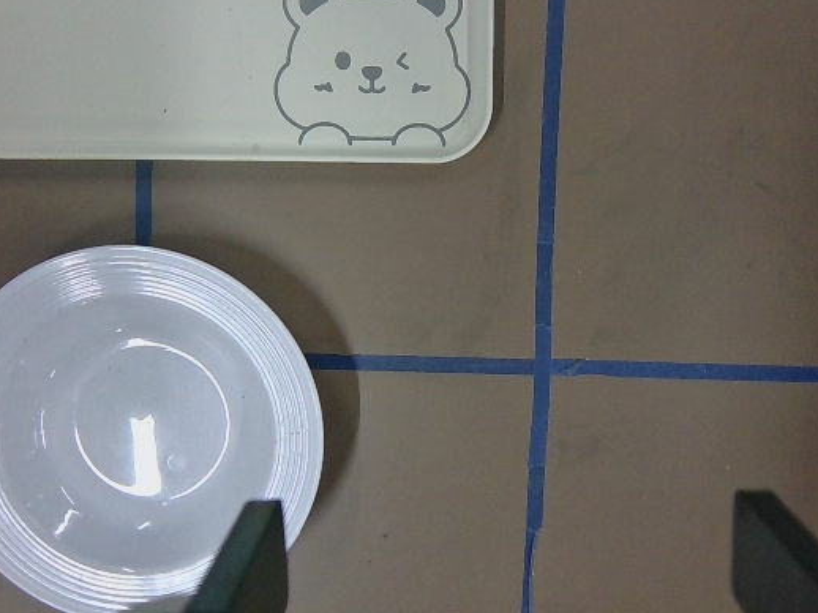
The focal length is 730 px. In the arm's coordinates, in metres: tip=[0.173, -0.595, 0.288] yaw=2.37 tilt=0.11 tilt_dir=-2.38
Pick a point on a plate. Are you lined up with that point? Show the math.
Plate: at (128, 397)
Going straight down, the gripper lands at: (470, 338)
Error right in the image ≈ -0.208 m
Error up in the image ≈ -0.032 m
Image right, in the arm's axes = (cos(yaw), sin(yaw)) = (cos(2.37), sin(2.37)) = (-0.717, 0.697)
Image up, in the arm's axes = (-sin(yaw), cos(yaw)) = (-0.697, -0.717)
Move = error right × image right + error up × image up = -0.208 × (-0.717, 0.697) + (-0.032) × (-0.697, -0.717) = (0.171, -0.122) m
Goal = tip + move = (0.173, -0.595) + (0.171, -0.122) = (0.344, -0.717) m
Distance to move = √(0.171² + (-0.122)²) = 0.210 m
Lined up (within 0.02 m)? 0.210 ≥ 0.02, so no
